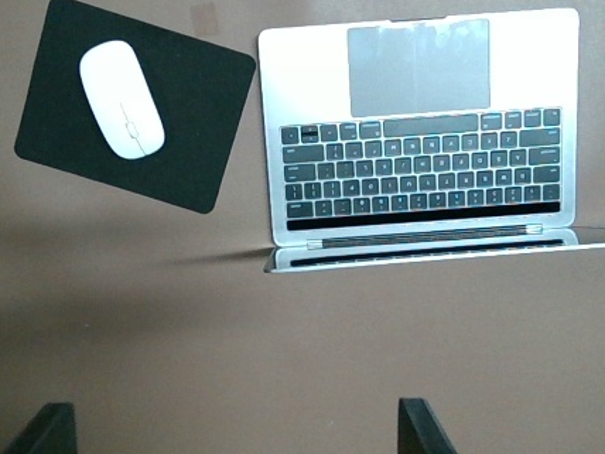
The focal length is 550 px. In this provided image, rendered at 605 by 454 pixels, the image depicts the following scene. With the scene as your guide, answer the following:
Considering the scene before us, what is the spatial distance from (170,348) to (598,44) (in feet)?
1.71

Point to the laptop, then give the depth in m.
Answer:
(420, 130), 0.533 m

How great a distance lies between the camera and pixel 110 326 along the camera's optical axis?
0.57m

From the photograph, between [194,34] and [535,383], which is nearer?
[194,34]

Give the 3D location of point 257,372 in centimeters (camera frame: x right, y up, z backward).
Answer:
(-4.8, -15.3, -58.3)

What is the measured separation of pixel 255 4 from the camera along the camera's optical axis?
508mm

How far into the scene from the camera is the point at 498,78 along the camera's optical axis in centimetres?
52.8

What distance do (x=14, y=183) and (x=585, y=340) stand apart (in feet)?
2.00

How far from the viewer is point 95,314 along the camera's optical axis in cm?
56.3

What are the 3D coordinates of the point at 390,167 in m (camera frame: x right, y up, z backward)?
(0.086, 0.058, -0.539)

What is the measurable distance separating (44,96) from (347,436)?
1.543 ft

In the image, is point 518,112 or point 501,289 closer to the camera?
point 518,112

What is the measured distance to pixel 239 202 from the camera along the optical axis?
54.6 cm

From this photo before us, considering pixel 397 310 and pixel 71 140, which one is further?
pixel 397 310

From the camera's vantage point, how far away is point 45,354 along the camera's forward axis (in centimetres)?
56.9

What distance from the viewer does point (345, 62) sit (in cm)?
51.8

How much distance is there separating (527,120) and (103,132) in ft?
1.34

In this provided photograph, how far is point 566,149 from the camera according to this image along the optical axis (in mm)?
544
